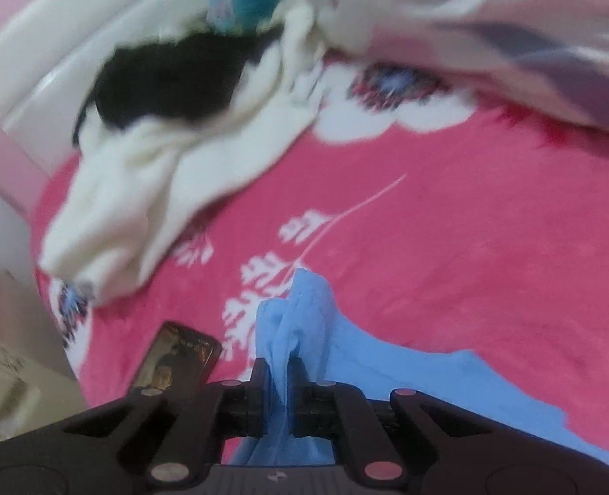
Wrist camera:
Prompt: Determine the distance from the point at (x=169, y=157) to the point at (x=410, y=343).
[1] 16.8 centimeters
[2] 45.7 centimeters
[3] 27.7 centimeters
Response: [3]

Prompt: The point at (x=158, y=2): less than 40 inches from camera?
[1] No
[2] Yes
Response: [2]

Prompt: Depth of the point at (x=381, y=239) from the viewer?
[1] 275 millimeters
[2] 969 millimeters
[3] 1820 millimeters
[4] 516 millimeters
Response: [1]

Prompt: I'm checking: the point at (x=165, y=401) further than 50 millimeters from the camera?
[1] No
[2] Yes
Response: [2]

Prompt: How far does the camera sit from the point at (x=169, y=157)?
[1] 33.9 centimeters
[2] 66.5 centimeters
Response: [1]

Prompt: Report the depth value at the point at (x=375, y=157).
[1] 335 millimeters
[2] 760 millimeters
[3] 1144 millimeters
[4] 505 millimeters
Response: [1]

